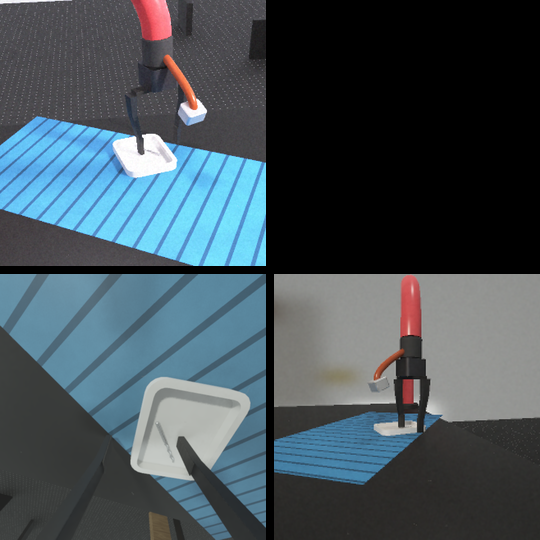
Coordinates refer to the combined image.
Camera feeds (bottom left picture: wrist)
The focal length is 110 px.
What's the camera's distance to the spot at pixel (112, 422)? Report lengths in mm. around 118 millimeters
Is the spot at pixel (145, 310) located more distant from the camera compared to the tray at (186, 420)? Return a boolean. false
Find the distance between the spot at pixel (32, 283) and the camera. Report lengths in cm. around 7.6 centimeters
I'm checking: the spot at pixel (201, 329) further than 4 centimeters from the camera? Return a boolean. true
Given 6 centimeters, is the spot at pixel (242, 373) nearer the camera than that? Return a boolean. false
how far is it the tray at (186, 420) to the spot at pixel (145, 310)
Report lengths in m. around 0.101 meters
